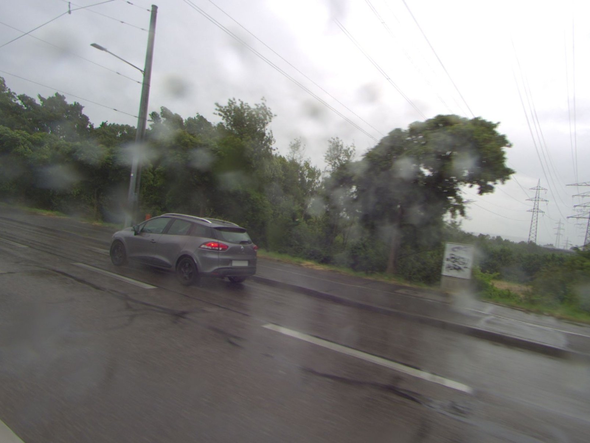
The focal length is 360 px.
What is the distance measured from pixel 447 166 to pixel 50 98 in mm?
51426

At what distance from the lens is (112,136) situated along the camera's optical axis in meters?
46.6

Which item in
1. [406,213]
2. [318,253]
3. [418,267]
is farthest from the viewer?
[318,253]

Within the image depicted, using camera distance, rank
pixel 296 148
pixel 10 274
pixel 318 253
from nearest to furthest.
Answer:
pixel 10 274
pixel 318 253
pixel 296 148

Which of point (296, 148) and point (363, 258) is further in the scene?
point (296, 148)

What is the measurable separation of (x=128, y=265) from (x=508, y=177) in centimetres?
1028

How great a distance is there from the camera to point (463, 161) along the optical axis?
28.6 feet

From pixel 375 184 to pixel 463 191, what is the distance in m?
2.87

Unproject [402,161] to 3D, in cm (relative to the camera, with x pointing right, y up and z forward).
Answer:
(287, 153, 956)

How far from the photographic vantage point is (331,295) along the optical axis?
8.48 metres

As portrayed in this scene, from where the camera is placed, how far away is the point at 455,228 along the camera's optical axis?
13.3 metres

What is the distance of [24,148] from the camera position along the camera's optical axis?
2543 cm

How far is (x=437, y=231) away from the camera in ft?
39.7

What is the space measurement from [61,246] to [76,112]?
41.7 metres

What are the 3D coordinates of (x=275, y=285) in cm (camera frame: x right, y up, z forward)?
(-48, -157, 927)

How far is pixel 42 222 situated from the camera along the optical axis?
1928 cm

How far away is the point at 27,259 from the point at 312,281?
22.1 ft

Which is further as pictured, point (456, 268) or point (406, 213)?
point (406, 213)

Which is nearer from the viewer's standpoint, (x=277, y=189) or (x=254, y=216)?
(x=254, y=216)

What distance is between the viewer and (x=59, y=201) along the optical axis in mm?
35882

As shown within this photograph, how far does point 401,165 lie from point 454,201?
291 centimetres

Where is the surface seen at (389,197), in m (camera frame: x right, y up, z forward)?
(3.29, 0.79, 12.41)

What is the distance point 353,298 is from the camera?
832 cm
